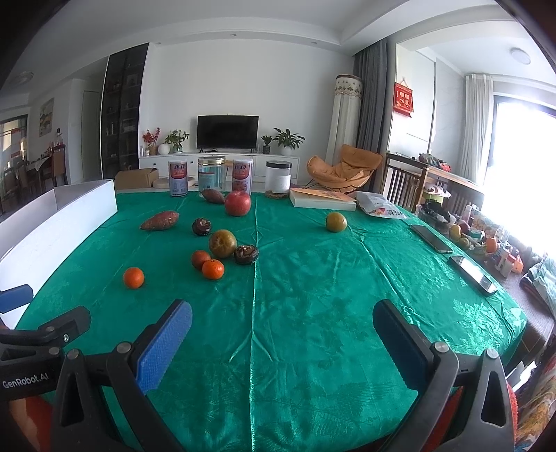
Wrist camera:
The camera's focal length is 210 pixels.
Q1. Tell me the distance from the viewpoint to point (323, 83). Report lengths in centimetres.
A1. 294 centimetres

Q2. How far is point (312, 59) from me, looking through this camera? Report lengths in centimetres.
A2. 272 centimetres

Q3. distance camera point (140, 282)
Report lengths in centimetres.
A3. 29 centimetres

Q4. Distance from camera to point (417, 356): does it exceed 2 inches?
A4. Yep

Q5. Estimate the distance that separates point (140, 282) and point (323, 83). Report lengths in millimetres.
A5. 3948 millimetres

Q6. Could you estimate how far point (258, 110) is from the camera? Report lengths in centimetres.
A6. 303 centimetres

